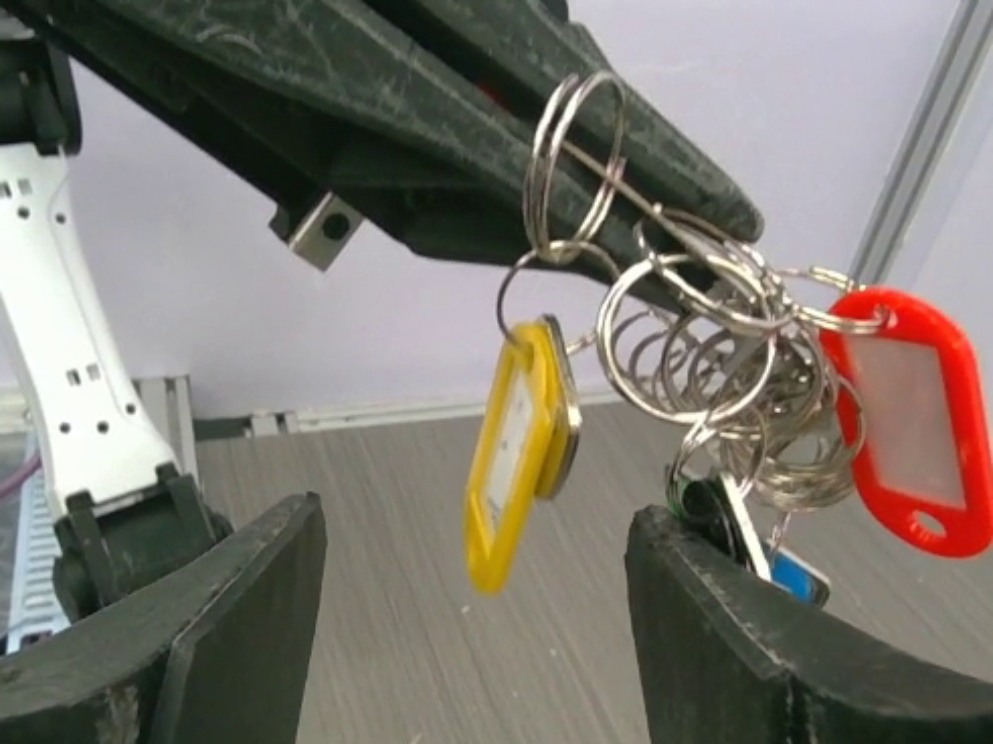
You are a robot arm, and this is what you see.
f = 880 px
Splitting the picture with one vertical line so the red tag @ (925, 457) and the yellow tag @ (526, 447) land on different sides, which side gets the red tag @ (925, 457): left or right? right
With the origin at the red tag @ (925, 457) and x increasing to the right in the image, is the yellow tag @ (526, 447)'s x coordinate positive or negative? negative
